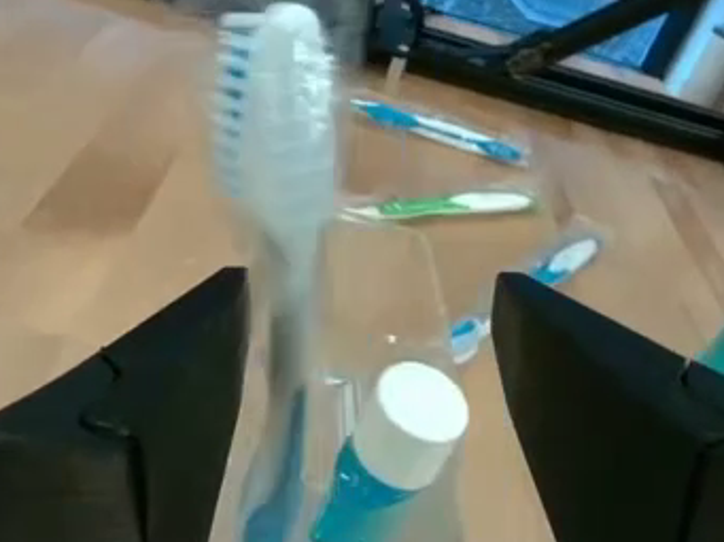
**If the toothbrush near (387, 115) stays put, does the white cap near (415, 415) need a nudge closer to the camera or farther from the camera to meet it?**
farther

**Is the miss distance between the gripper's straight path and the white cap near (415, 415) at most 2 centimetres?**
No

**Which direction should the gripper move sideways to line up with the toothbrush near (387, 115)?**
right

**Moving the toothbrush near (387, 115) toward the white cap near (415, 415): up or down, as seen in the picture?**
down

